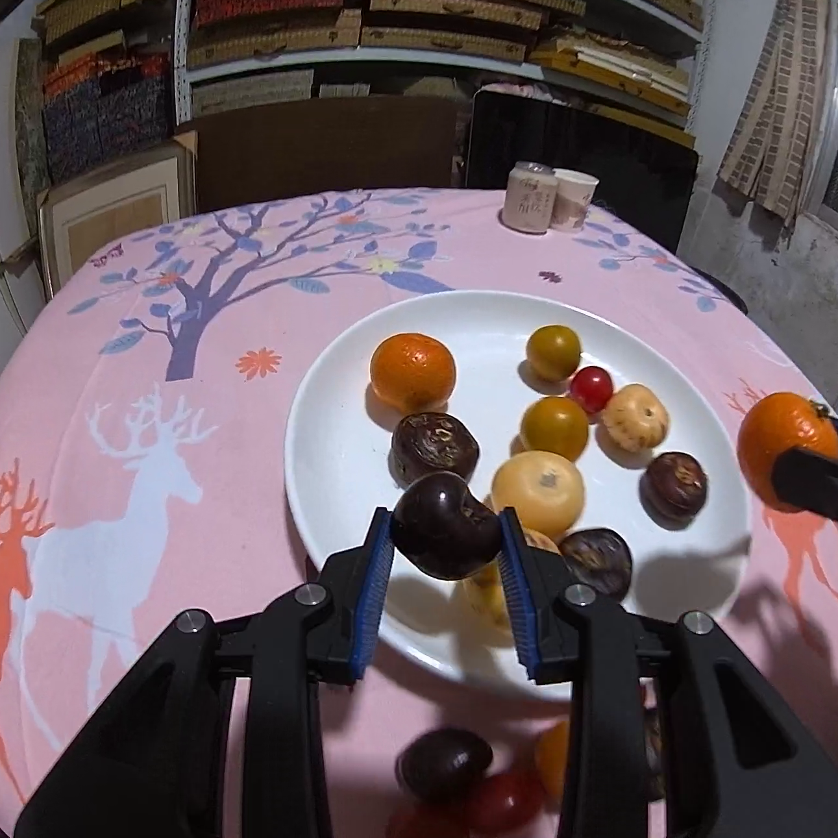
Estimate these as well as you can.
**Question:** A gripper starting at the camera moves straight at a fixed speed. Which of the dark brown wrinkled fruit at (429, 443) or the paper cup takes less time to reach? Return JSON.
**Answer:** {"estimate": "the dark brown wrinkled fruit"}

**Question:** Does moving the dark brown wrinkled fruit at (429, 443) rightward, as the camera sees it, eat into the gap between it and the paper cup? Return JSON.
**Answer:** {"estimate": "yes"}

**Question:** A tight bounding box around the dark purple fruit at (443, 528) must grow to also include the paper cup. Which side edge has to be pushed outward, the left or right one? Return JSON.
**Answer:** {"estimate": "right"}

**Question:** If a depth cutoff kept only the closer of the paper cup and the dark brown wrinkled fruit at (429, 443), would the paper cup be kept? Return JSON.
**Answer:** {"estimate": "no"}

